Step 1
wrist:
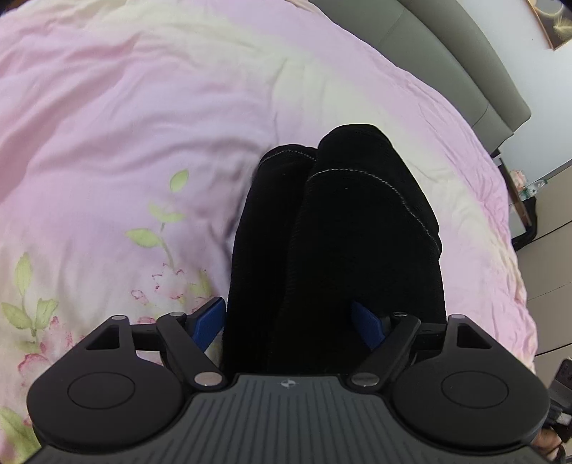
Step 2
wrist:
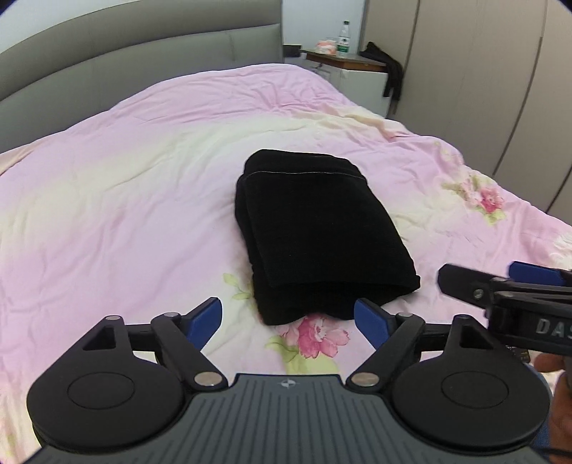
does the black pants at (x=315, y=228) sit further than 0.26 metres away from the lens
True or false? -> True
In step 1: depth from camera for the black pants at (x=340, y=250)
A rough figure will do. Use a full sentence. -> The distance between the lens and the black pants at (x=340, y=250) is 0.15 metres.
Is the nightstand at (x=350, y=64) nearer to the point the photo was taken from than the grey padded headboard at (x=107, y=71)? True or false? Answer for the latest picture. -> False
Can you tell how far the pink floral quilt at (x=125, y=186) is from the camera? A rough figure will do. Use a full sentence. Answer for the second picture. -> The camera sees the pink floral quilt at (x=125, y=186) at a depth of 0.49 metres.
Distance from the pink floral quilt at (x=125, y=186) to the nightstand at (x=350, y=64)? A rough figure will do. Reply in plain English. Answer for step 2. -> Straight-line distance, the nightstand at (x=350, y=64) to the pink floral quilt at (x=125, y=186): 1.44 metres.
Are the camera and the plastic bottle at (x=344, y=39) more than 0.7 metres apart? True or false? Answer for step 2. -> True
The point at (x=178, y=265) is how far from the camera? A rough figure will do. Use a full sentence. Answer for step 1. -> The camera is separated from the point at (x=178, y=265) by 0.17 metres.
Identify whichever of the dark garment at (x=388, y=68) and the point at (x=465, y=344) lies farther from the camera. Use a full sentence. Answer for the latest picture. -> Given the dark garment at (x=388, y=68) and the point at (x=465, y=344), the farther one from the lens is the dark garment at (x=388, y=68).
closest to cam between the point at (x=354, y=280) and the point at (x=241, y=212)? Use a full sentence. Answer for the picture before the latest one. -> Out of the point at (x=354, y=280) and the point at (x=241, y=212), closest to the camera is the point at (x=354, y=280).
